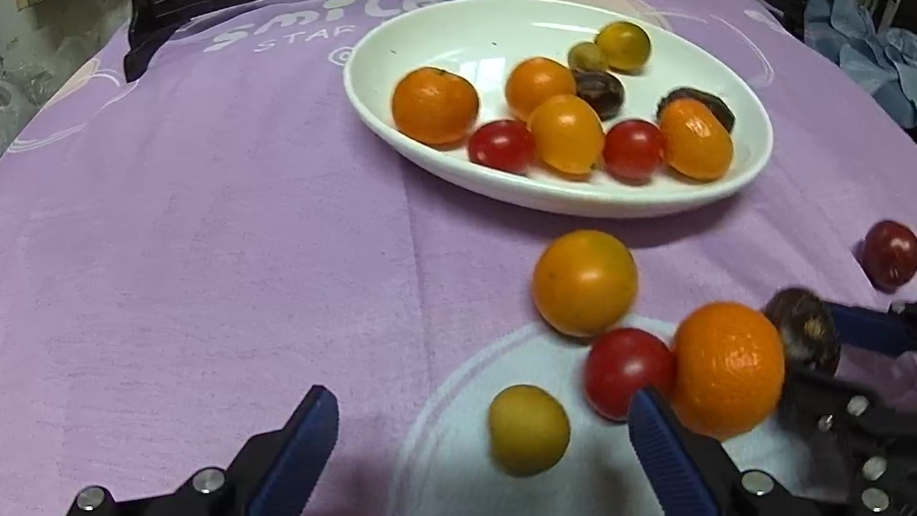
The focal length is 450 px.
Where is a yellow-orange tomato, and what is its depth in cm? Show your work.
Position in the image: (564, 126)
Opposite edges: (554, 96), (581, 175)
Apparent size = sqrt((581 - 554)^2 + (175 - 96)^2) = 83 px
Real size: about 3.9 cm
Distance = focal length * real size / apparent size = 450 * 3.9 / 83 = 21.1 cm
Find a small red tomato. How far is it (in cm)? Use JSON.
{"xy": [626, 359], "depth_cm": 13.5}
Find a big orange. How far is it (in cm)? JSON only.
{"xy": [728, 349], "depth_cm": 12.1}
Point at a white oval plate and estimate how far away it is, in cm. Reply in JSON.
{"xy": [479, 40], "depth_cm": 31.2}
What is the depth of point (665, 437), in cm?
9.2
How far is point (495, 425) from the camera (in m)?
0.128
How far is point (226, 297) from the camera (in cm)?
16.7
